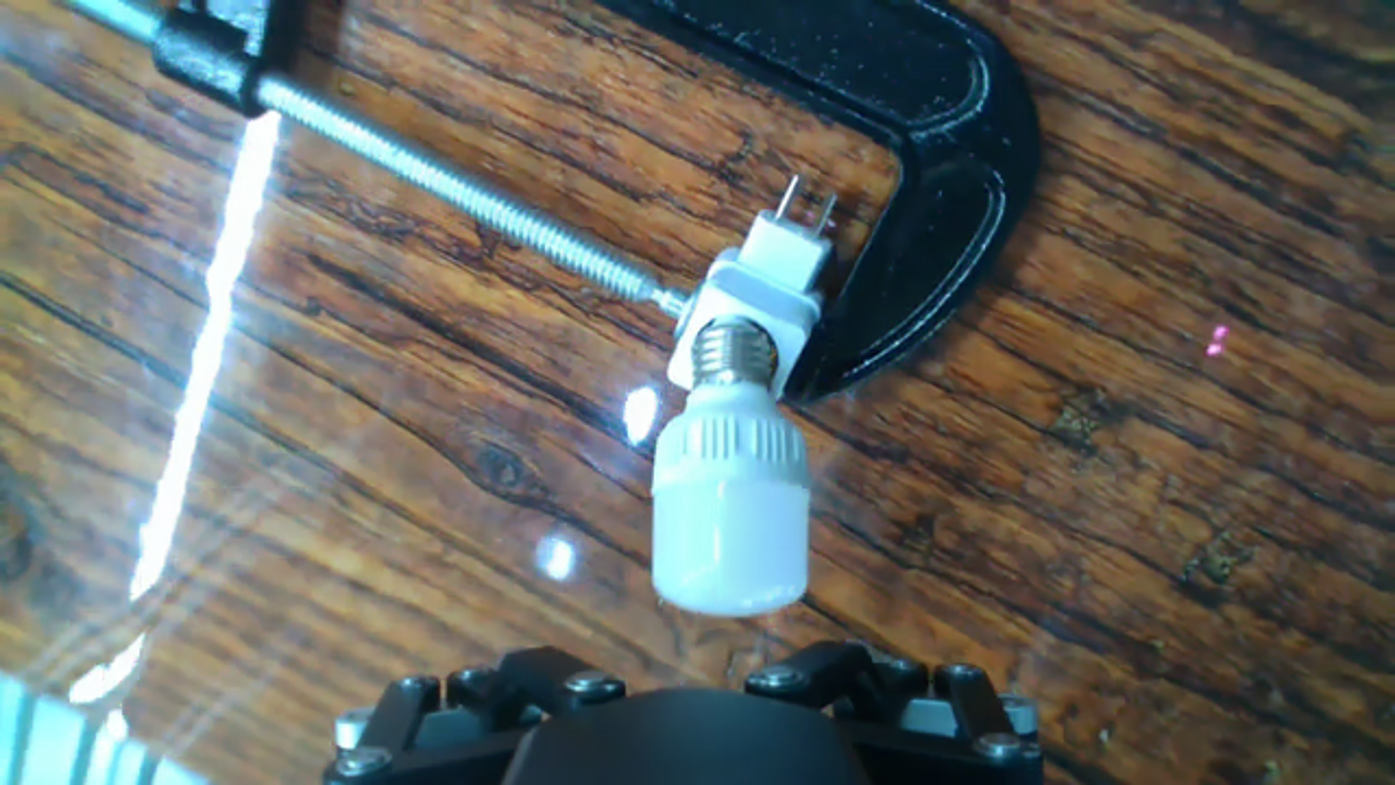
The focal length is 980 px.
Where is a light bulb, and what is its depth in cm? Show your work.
Location: (729, 450)
Opposite edges: (728, 616), (736, 319)
Size in pixels = sqrt((736 - 728)^2 + (616 - 319)^2) = 297 px
True size: about 9.3 cm
Depth = focal length * true size / size in pixels = 980 * 9.3 / 297 = 30.7 cm
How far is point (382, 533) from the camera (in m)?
0.457
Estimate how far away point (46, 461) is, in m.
0.488
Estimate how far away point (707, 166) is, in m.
0.351
